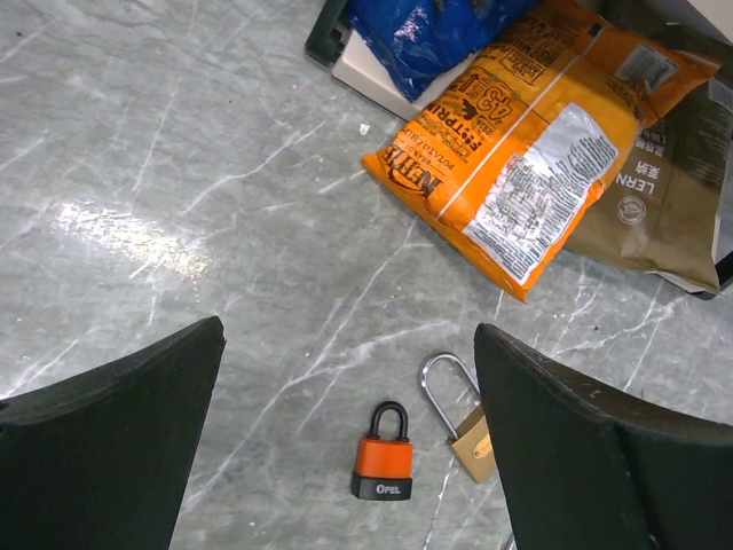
> How much further along its pointing direction must the tool tip go to reach the level of the small padlock at 383,470? Round it.
Looks like 2 centimeters.
> Q: lateral offset of the small padlock at 383,470 from the end effector's fingertips. Round it.
For the small padlock at 383,470: 2 centimeters right.
